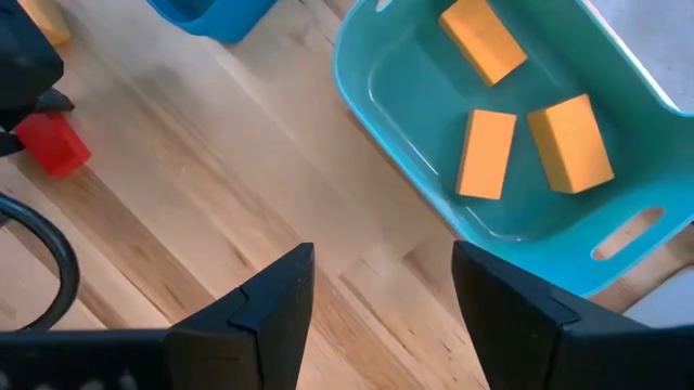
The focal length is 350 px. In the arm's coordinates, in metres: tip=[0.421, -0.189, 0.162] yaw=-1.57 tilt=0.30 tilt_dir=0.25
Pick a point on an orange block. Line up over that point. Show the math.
Orange block: pixel (565, 129)
Going straight down, the gripper lands at: (383, 204)
Offset right in the image ≈ 0.119 m
Offset up in the image ≈ 0.054 m
Image right, in the arm's axes = (cos(yaw), sin(yaw)) = (cos(-1.57), sin(-1.57)) = (0.001, -1.000)
Image up, in the arm's axes = (-sin(yaw), cos(yaw)) = (1.000, 0.001)
Move = offset right · image right + offset up · image up = 0.119 · (0.001, -1.000) + 0.054 · (1.000, 0.001) = (0.054, -0.119) m
Goal = tip + move = (0.421, -0.189) + (0.054, -0.119) = (0.475, -0.308) m
Length of the move = √(0.054² + (-0.119)²) = 0.131 m
Lined up before the move (within 0.02 m)? 0.131 ≥ 0.02, so no
